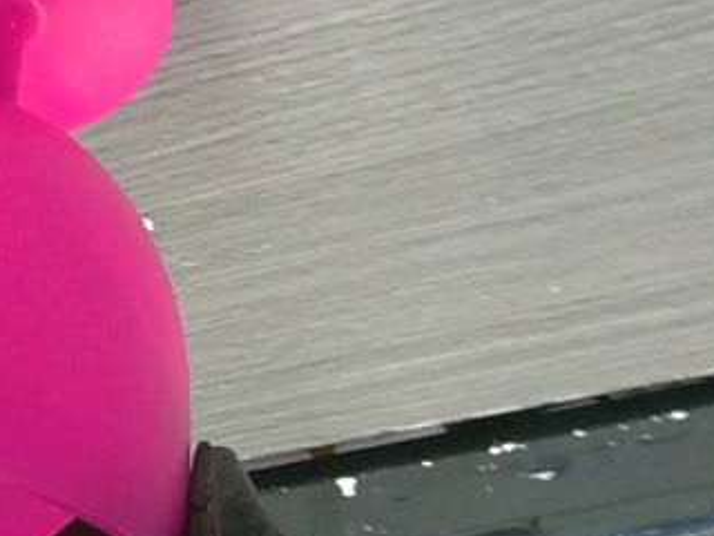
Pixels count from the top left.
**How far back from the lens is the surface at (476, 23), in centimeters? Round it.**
26 centimeters

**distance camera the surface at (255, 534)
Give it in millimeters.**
99 millimeters

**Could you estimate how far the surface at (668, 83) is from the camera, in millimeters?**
277 millimeters

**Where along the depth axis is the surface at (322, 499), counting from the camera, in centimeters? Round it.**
35 centimeters

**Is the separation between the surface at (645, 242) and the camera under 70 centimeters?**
yep

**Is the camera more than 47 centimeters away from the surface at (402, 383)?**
nope

